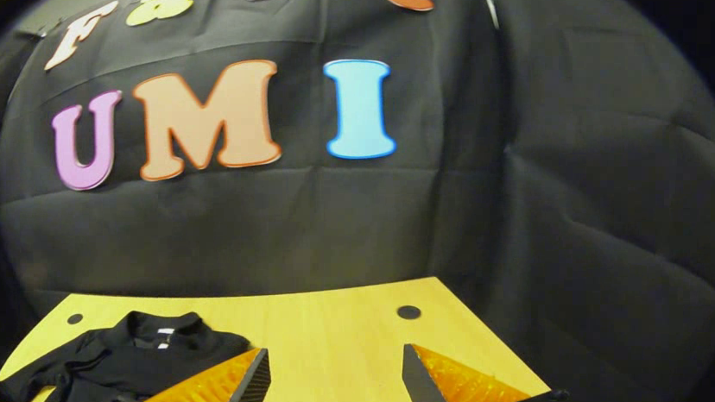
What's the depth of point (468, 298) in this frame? About 0.906m.
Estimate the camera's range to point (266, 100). About 0.623m.
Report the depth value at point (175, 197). About 0.584m.
